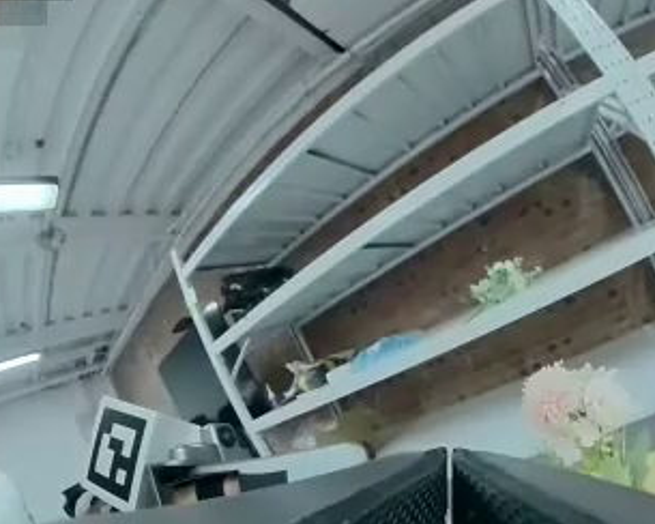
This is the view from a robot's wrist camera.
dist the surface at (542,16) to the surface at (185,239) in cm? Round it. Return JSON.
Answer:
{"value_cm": 277}
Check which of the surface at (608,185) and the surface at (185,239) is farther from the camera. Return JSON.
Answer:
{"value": "surface at (185,239)"}
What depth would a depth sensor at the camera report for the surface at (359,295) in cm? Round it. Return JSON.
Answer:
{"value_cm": 184}
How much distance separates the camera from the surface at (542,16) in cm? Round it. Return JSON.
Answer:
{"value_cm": 89}
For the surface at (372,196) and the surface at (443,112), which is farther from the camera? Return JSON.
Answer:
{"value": "surface at (372,196)"}
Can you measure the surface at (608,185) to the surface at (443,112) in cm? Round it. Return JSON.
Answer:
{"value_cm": 80}
